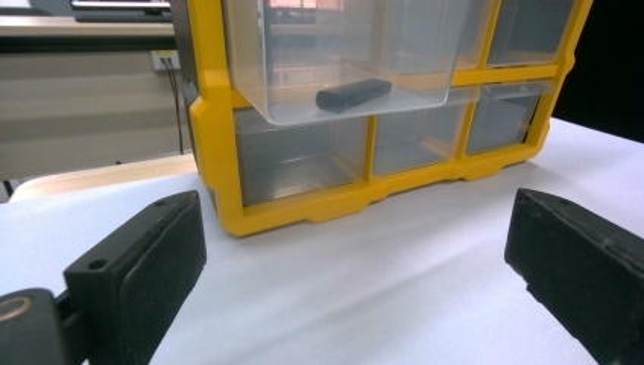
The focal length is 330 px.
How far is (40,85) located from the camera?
1.091m

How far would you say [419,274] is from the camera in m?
0.242

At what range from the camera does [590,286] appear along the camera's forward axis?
68mm

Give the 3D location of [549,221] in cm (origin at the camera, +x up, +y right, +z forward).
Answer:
(-0.9, 5.4, 7.9)

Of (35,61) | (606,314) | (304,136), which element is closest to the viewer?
(606,314)

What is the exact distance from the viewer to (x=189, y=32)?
201 mm

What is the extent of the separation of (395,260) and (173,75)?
1.297 m

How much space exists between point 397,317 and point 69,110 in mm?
1386

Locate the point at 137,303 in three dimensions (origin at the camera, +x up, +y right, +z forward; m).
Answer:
(-0.023, -0.036, 0.063)

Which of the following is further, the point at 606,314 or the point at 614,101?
the point at 614,101

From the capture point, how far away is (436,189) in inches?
13.82

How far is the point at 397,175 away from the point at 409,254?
91 mm

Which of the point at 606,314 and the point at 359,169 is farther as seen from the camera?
the point at 359,169

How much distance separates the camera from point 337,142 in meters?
0.279

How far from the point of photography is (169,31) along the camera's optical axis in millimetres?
934

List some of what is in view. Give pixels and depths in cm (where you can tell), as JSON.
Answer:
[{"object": "small black bar", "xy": [351, 95], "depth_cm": 17.6}, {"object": "cabinet", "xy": [365, 114]}]

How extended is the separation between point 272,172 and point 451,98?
0.179 metres

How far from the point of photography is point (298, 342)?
190 mm
